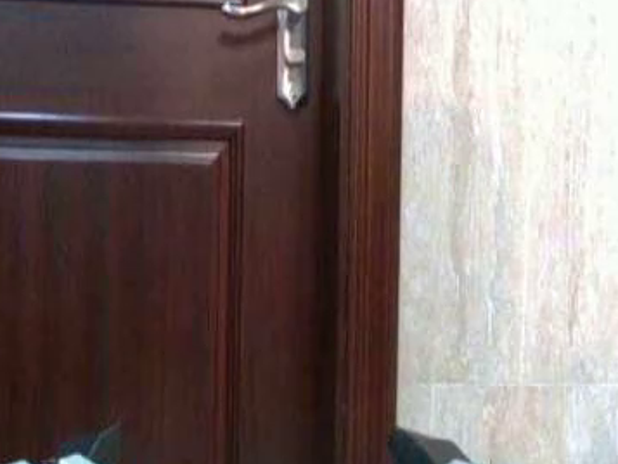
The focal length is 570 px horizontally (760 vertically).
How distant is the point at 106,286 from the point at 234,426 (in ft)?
0.796

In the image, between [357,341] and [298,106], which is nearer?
[357,341]

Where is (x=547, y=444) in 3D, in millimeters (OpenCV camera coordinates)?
(315, 214, 800)

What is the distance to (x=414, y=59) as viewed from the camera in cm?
76.6

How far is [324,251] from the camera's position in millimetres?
807

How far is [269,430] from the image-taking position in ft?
2.709

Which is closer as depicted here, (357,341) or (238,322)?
(357,341)

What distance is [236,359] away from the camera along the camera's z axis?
0.816 m

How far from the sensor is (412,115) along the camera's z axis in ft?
2.509

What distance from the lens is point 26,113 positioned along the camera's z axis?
2.464 feet

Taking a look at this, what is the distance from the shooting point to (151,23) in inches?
31.16

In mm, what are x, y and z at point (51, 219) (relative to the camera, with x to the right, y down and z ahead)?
(-368, -14, 759)

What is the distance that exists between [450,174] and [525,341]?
19.7cm

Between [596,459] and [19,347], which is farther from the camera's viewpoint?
[596,459]

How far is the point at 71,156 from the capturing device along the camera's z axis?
0.766m

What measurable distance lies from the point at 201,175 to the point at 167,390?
24.0 centimetres

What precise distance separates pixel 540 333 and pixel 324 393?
11.57 inches

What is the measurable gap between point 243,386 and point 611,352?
1.658ft

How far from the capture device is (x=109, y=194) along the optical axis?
0.778m

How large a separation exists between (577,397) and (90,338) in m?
0.674

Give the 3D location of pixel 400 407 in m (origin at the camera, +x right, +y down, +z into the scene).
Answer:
(0.116, 0.173, 0.756)
